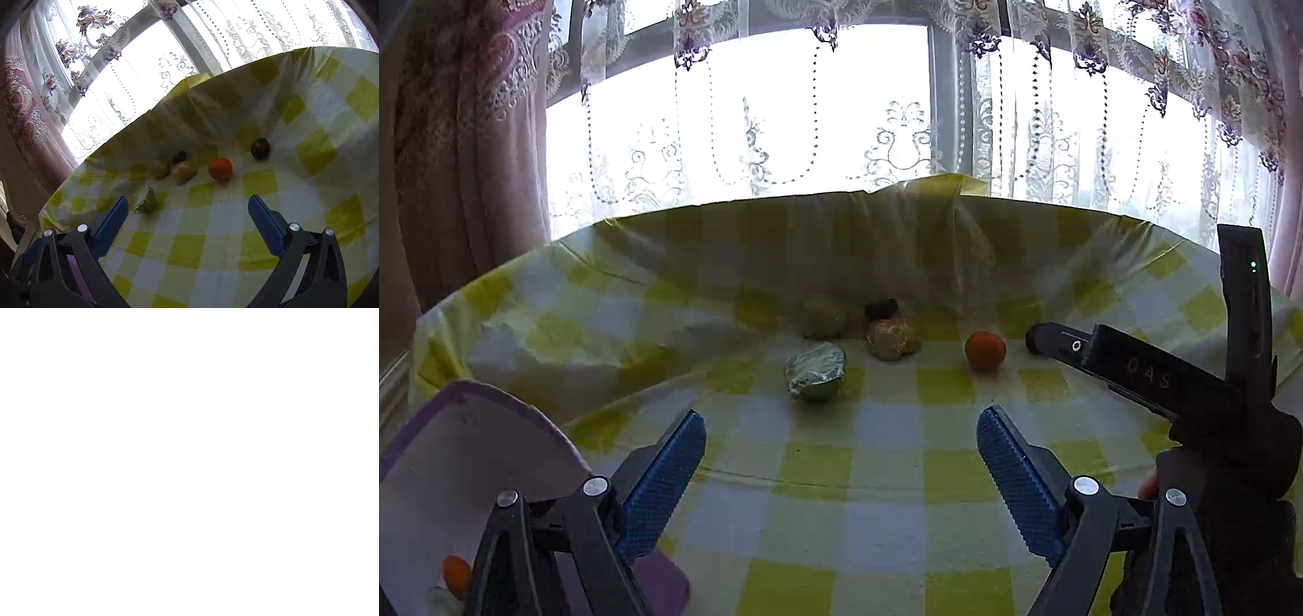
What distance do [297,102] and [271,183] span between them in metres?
0.155

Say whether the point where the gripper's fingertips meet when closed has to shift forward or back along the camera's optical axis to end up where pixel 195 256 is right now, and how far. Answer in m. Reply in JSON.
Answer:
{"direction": "forward", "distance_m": 0.043}

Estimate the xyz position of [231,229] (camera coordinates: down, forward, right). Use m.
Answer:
(0.102, 0.179, 0.059)

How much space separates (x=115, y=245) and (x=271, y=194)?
33.6 cm

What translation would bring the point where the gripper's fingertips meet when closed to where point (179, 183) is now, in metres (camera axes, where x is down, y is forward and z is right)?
(0.026, 0.203, -0.024)

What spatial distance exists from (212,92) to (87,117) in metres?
0.501

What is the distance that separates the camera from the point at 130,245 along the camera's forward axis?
24.5 cm

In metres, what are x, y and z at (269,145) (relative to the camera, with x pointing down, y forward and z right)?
(-0.020, 0.244, 0.151)

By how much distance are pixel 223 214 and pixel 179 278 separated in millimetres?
119

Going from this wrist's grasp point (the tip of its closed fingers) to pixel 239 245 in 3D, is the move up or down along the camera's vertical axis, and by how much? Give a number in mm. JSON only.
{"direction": "down", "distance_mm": 77}

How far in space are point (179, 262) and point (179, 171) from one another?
0.646 feet

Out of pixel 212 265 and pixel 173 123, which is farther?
pixel 173 123

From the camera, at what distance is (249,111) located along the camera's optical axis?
0.294 metres

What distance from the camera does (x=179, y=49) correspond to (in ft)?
1.282

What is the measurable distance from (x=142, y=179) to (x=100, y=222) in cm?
37.6

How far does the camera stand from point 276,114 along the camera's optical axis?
0.805 feet

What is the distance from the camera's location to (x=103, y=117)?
1.536 feet

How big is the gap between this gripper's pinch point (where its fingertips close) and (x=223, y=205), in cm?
11.5

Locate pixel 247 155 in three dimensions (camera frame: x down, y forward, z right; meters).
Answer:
(0.000, 0.278, 0.118)

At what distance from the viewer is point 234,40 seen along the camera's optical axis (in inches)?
10.51

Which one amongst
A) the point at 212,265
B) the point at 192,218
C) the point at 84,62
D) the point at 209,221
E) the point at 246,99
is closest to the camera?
the point at 212,265

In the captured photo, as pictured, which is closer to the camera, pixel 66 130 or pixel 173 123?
pixel 173 123

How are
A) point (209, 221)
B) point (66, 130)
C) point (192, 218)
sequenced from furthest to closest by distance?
1. point (66, 130)
2. point (192, 218)
3. point (209, 221)

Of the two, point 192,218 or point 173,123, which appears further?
point 173,123

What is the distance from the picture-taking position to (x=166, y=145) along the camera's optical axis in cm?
39.9

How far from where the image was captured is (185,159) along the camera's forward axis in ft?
1.247

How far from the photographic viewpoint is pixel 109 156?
1.531 feet
